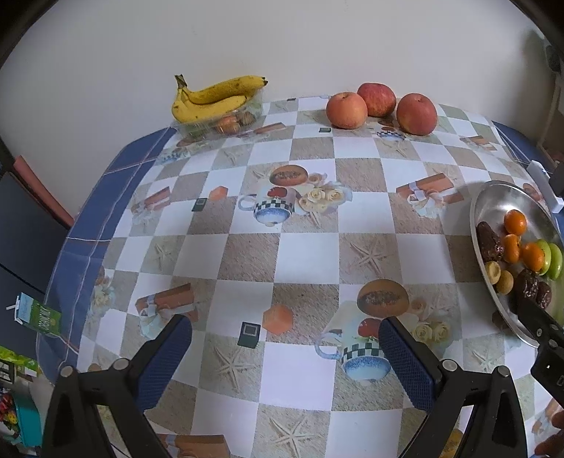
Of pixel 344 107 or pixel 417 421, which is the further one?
pixel 344 107

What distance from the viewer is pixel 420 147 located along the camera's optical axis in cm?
29.9

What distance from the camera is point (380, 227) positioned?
0.240m

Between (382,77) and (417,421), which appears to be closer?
(417,421)

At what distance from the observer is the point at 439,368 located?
0.055 meters

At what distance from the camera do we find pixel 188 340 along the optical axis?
0.306ft

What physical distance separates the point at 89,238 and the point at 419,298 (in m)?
0.580

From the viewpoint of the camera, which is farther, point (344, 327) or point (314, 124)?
point (314, 124)

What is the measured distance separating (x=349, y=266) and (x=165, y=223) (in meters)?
0.269

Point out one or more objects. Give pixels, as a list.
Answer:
- green carton (37,315)
- plate (499,197)

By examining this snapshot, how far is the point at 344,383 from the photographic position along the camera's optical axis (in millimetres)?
157

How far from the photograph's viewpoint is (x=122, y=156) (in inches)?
21.15

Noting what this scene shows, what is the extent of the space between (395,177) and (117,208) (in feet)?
1.659

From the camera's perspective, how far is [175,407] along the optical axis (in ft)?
0.530

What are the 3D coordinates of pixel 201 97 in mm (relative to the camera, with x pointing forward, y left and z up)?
(398, 168, 284)

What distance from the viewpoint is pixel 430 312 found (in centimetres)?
17.5

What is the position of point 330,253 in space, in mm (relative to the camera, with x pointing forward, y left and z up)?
(235, -51, -26)

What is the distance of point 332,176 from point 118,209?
0.414 meters
